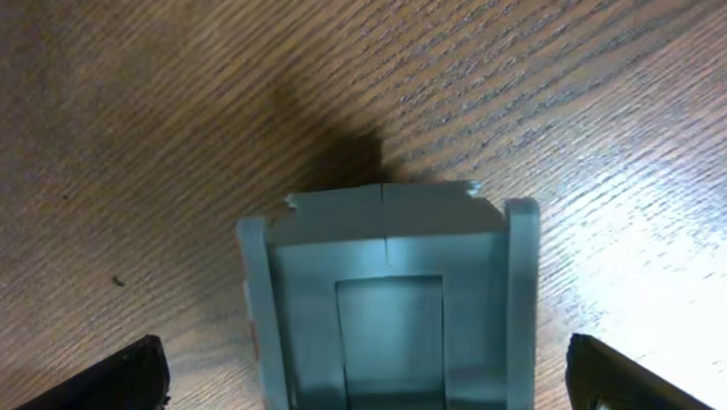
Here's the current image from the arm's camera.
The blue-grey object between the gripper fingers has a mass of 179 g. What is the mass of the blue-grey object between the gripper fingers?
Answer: 179 g
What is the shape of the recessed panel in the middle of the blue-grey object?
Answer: The recessed panel is roughly rectangular.
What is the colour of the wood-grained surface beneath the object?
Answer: The wood-grained surface is brown.
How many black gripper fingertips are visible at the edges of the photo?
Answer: There are two black gripper fingertips visible.
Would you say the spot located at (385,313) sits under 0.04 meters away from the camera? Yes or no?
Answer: No
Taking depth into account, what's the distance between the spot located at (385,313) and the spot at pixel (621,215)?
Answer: 0.096 meters
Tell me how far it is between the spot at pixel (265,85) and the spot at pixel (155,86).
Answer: 0.033 meters
